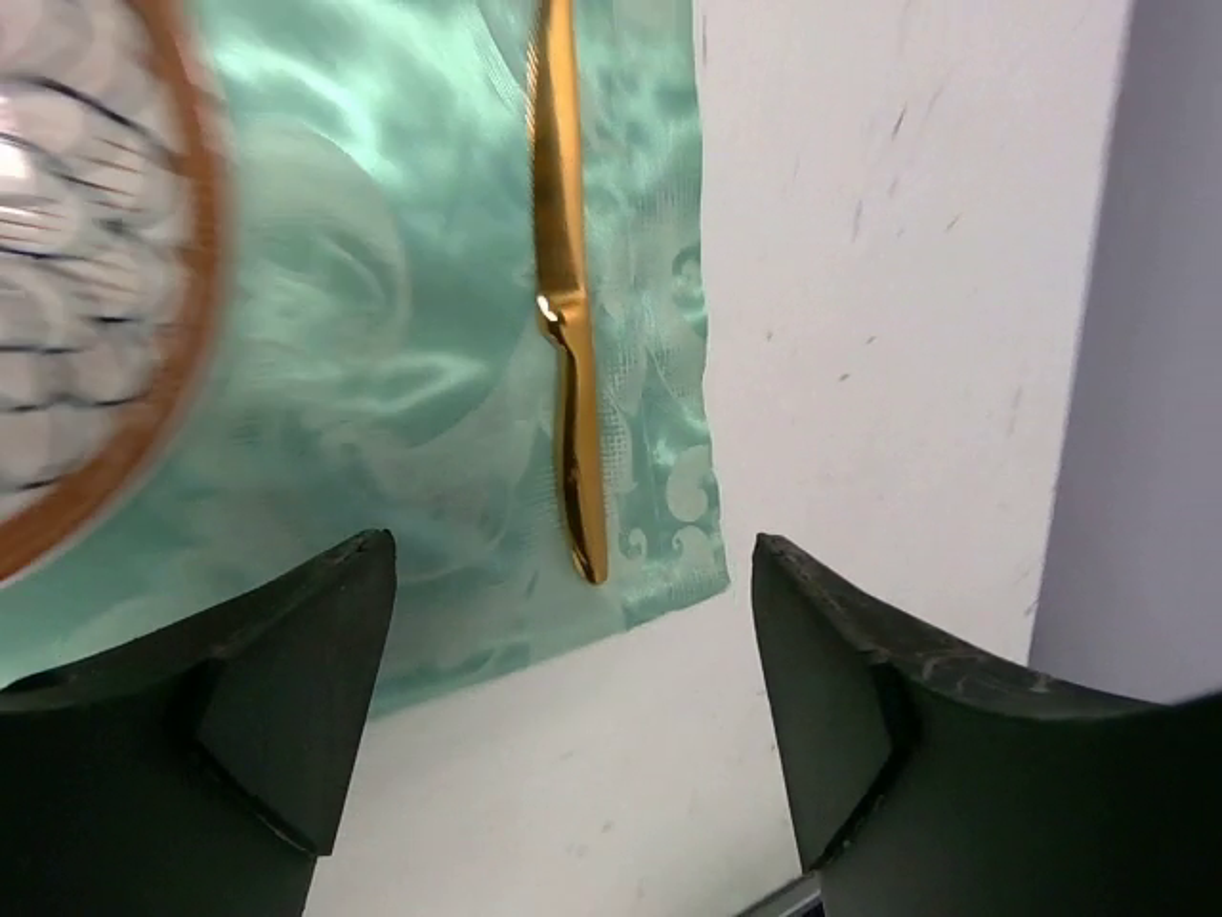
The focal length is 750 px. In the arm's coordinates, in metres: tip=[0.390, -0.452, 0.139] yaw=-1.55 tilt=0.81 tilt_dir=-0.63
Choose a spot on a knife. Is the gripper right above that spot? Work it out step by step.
Knife: pixel (564, 325)
Where the gripper would land: (399, 440)
Error right in the image ≈ 0.059 m
Error up in the image ≈ 0.034 m
Image right, in the arm's axes = (cos(yaw), sin(yaw)) = (cos(-1.55), sin(-1.55)) = (0.021, -1.000)
Image up, in the arm's axes = (-sin(yaw), cos(yaw)) = (1.000, 0.021)
Move = error right × image right + error up × image up = 0.059 × (0.021, -1.000) + 0.034 × (1.000, 0.021) = (0.035, -0.058) m
Target = tip + move = (0.390, -0.452) + (0.035, -0.058) = (0.425, -0.510) m
Length of the move = √(0.035² + (-0.058)²) = 0.068 m
Lined up (within 0.02 m)? 0.068 ≥ 0.02, so no
